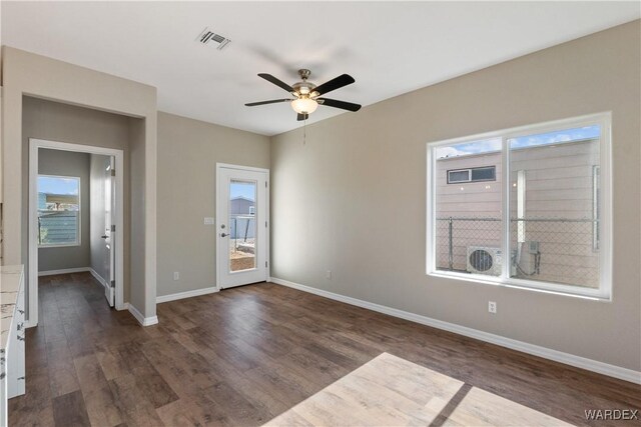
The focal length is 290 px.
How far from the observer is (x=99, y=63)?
3037mm

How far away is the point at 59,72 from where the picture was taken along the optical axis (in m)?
2.98

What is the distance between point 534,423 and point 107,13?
423 cm

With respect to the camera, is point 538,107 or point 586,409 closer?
point 586,409

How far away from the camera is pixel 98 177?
5.80 metres

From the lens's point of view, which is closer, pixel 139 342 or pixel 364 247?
pixel 139 342

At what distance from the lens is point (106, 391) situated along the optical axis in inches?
89.4

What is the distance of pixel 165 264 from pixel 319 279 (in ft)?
7.97

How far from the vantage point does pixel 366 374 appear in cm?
252

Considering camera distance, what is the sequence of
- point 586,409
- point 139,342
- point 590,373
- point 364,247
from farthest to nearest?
1. point 364,247
2. point 139,342
3. point 590,373
4. point 586,409

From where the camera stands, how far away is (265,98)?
3.95 m

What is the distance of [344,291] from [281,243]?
169cm

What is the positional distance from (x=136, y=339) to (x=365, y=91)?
389 cm

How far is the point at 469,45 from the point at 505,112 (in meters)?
0.79

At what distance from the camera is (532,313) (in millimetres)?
2824

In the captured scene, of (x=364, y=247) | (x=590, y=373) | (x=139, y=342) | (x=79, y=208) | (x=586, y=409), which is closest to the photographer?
(x=586, y=409)

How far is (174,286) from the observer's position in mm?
4621

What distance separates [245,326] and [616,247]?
12.1ft

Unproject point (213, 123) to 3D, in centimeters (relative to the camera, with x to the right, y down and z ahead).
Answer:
(-183, -154, 505)

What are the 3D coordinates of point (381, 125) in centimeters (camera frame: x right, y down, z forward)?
(83, -121, 406)

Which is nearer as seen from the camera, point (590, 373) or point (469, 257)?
point (590, 373)

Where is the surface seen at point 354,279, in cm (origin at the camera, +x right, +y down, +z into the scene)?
(50, 99, 443)

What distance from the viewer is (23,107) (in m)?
3.42
